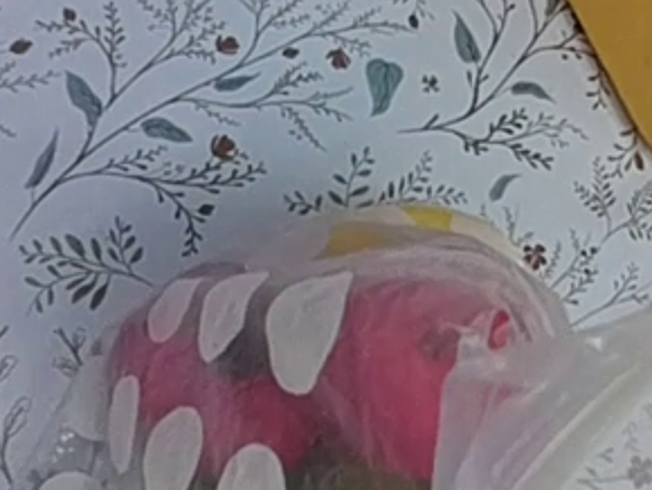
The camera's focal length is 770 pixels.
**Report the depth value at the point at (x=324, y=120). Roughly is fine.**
Somewhere near 36 centimetres.

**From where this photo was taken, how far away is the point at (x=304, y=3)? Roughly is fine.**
I'd estimate 37 centimetres.

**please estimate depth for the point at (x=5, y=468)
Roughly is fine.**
Its depth is about 27 centimetres.

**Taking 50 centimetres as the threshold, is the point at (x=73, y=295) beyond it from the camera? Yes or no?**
No.

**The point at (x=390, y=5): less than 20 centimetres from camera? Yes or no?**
No.

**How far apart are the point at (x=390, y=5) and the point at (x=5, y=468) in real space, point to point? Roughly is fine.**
Approximately 29 centimetres.

